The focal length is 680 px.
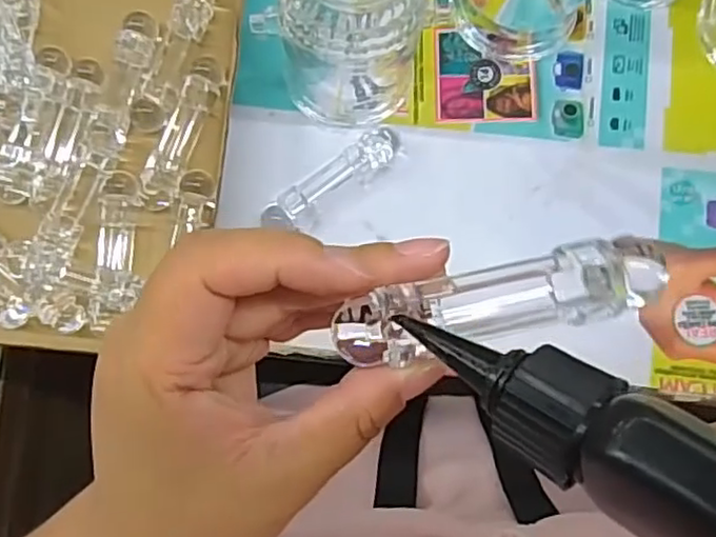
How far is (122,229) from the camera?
0.405 meters

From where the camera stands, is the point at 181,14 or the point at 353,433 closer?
the point at 353,433

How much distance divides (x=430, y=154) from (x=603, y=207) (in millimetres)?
110

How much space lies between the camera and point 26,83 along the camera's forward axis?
399 millimetres

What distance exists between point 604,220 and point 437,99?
12.6 cm

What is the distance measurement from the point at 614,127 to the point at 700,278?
10.4 centimetres

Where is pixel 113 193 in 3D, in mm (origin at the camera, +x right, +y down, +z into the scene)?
(-143, -44, 398)

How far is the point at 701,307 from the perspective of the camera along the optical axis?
1.331 feet

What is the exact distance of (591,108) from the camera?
0.424 meters

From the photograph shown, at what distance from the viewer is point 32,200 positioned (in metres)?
0.401

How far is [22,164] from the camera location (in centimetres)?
40.1

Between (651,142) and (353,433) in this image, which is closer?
(353,433)

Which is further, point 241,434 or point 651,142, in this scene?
point 651,142

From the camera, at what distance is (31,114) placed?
15.79 inches

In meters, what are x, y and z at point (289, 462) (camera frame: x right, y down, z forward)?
(-0.019, 0.052, 0.184)

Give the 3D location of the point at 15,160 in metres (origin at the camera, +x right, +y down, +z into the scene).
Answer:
(-0.202, -0.064, 0.402)

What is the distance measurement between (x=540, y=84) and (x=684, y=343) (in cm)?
17.8

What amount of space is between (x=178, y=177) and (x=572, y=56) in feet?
0.834

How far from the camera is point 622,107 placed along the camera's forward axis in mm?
424

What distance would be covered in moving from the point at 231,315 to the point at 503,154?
286 millimetres

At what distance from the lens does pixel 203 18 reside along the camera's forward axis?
421 mm
